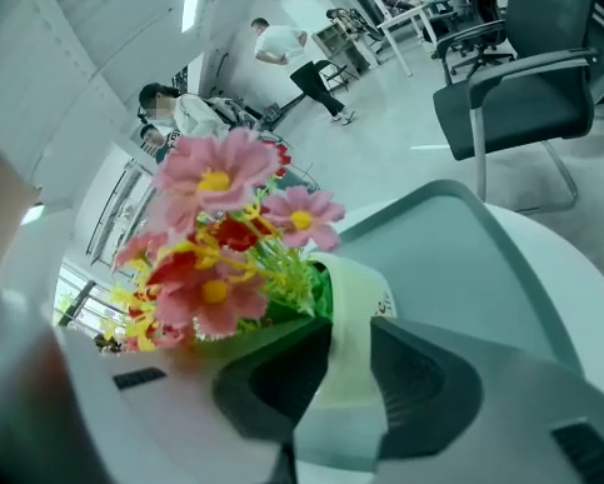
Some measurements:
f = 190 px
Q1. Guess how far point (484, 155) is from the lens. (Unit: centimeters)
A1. 33 centimeters.

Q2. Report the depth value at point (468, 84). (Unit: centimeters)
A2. 22 centimeters.

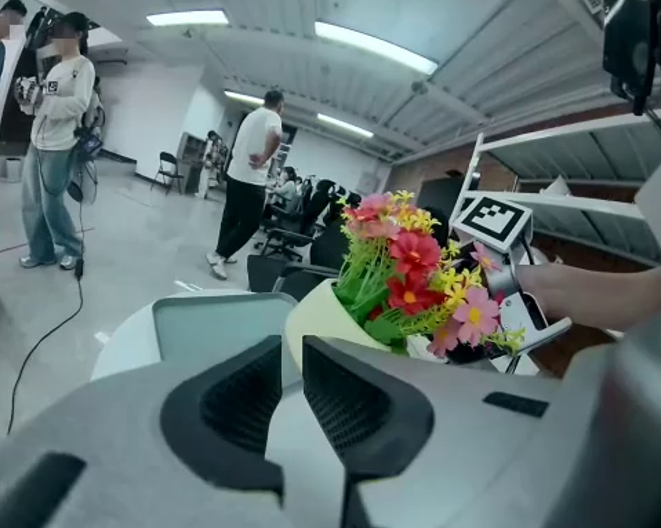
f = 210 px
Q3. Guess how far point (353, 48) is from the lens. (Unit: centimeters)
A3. 175 centimeters.

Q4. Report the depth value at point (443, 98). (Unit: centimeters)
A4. 211 centimeters.

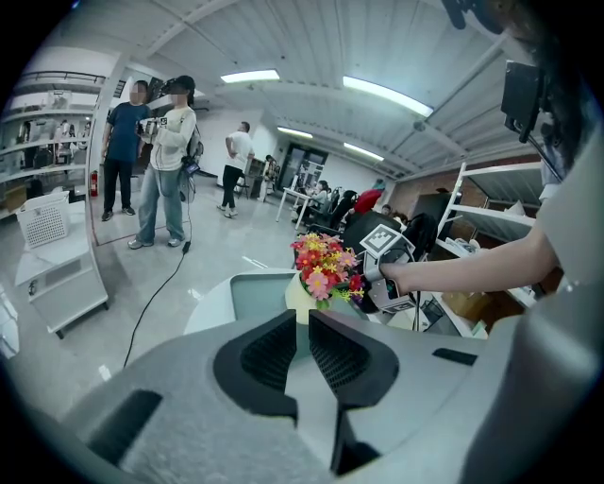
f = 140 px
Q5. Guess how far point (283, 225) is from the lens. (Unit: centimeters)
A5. 297 centimeters.

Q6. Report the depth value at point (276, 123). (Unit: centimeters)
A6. 386 centimeters.

